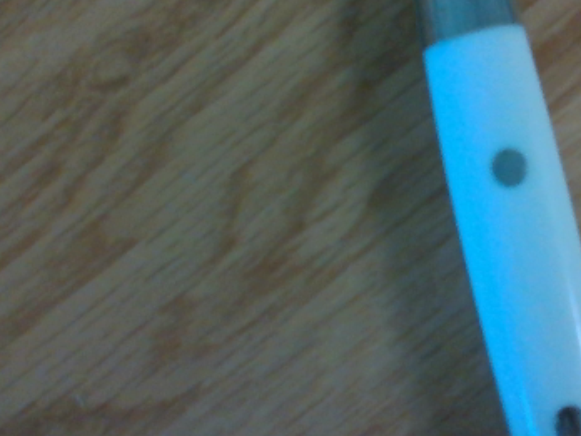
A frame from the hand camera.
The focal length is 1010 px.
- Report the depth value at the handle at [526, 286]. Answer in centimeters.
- 13.3 centimetres
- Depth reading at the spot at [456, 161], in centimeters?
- 13.7 centimetres
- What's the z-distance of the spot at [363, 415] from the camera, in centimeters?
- 14.7 centimetres
